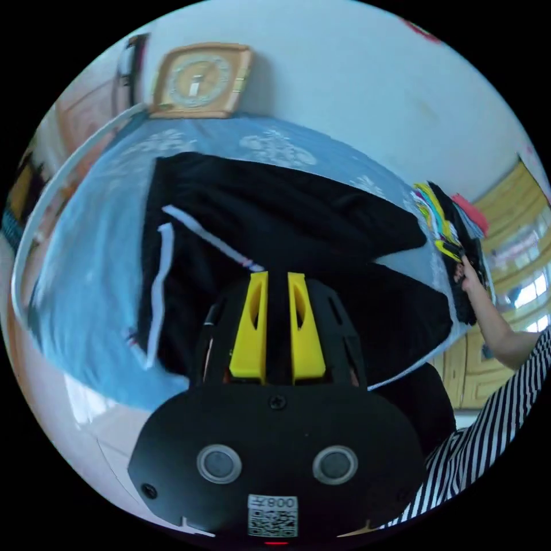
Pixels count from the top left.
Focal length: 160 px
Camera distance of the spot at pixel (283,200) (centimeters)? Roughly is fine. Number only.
32
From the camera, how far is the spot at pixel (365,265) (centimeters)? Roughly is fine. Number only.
33
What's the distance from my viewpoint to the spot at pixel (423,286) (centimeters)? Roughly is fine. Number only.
41
